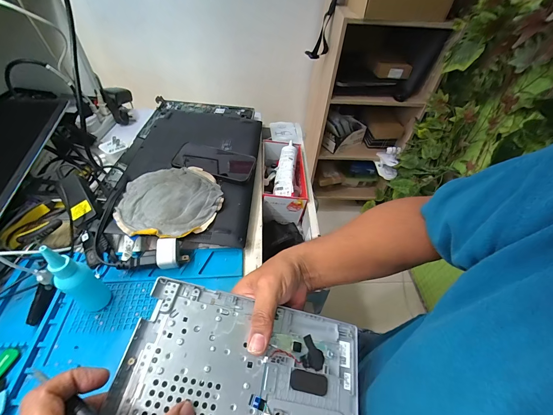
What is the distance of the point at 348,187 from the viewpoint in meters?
1.47

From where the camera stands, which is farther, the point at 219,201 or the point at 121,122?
the point at 121,122

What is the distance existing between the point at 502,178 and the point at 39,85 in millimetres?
941

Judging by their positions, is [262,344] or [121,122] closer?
[262,344]

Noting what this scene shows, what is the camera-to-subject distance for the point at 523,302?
189 mm

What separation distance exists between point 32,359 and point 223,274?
0.24 meters

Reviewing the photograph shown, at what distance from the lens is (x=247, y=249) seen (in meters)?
0.44

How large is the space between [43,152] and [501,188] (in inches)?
28.46

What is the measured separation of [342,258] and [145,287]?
280 millimetres

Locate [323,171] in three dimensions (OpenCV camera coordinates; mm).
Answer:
(239, -184, 1369)

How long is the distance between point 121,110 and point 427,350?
0.76 metres

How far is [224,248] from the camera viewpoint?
0.43 meters

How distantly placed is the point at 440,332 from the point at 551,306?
3.49 inches

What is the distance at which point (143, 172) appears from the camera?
0.50 metres

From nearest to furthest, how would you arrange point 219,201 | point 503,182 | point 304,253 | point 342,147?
point 503,182 < point 304,253 < point 219,201 < point 342,147

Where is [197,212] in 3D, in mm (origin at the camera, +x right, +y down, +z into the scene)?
(-129, 8, 437)

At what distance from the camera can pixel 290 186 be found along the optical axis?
561mm

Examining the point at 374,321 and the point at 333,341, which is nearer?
the point at 333,341

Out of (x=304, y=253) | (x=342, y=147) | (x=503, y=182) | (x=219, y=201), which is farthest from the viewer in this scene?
(x=342, y=147)

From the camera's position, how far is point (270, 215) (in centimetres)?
56.9

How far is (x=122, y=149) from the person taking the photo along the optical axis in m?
0.56

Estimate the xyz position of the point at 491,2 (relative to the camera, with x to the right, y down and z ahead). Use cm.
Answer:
(43.2, -41.2, 53.7)

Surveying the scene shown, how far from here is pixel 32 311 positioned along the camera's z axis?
338 millimetres
